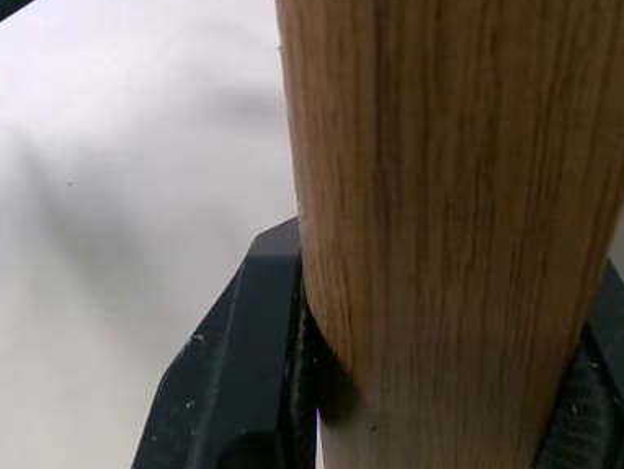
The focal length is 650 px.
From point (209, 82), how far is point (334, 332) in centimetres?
23.5

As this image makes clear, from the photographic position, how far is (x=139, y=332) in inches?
7.74

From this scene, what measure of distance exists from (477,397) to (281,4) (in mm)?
44

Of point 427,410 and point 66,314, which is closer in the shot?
point 427,410

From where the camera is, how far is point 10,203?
292 millimetres

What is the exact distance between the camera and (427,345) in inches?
2.50

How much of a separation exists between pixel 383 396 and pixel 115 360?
0.143 metres

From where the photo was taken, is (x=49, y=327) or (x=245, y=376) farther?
(x=49, y=327)

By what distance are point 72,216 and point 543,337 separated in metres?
0.229

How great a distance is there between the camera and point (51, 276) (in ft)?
0.778

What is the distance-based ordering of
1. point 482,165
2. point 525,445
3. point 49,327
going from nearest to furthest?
point 482,165 → point 525,445 → point 49,327

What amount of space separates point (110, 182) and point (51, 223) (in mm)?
28

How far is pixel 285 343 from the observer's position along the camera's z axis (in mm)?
64

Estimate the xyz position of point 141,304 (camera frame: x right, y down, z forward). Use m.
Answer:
(-0.053, 0.021, 0.205)

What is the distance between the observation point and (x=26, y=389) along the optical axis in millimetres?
204

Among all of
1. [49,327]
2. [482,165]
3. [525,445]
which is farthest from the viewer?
[49,327]

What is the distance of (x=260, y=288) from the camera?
0.231 feet

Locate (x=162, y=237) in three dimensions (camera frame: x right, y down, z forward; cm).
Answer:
(-5.1, 0.1, 22.3)

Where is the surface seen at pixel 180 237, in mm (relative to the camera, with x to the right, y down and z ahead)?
(-44, 1, 218)

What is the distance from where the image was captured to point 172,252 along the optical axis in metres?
0.215

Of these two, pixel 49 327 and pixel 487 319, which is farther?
pixel 49 327

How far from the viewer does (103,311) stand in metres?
0.211
